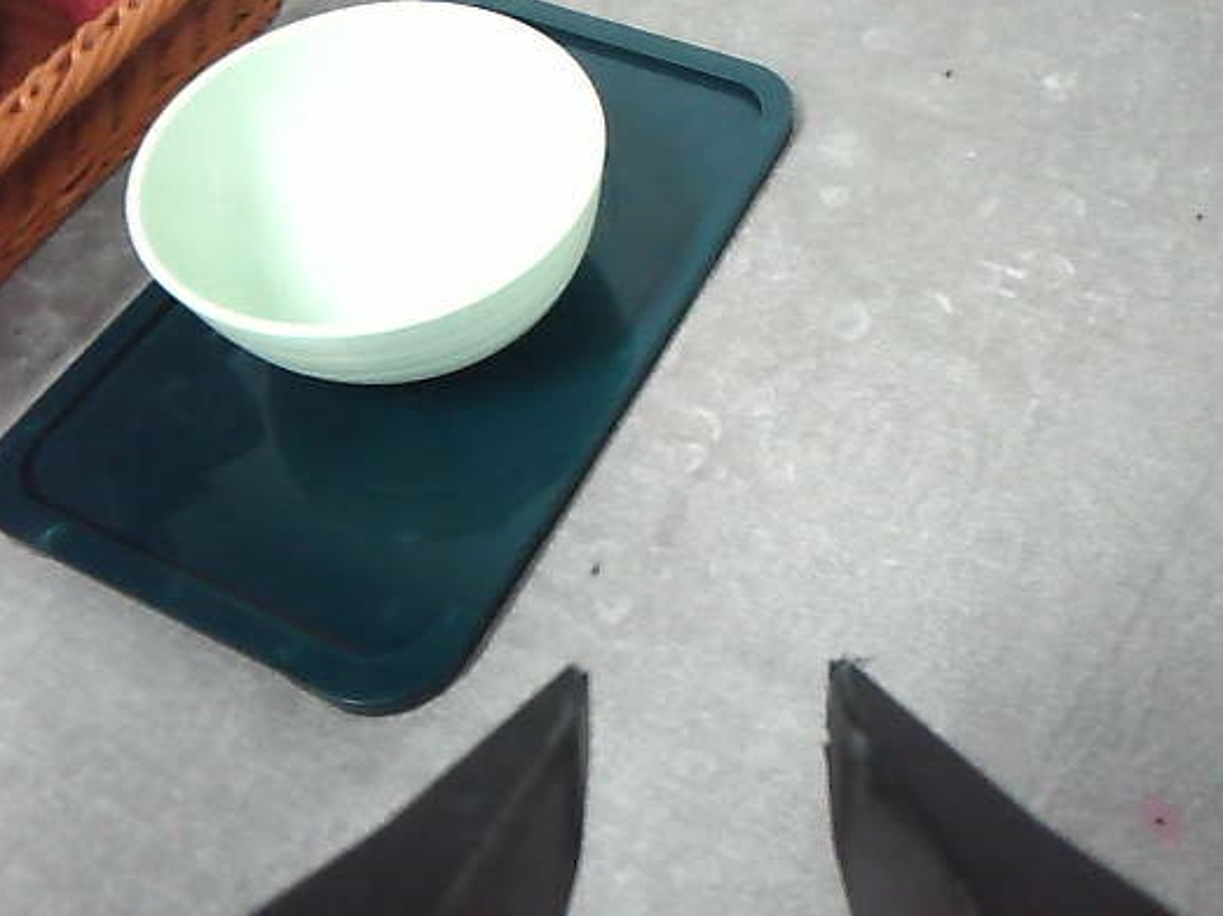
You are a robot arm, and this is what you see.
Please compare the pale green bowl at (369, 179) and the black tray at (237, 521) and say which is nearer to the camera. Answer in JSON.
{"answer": "black tray"}
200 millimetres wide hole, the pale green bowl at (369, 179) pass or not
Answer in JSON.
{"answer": true}
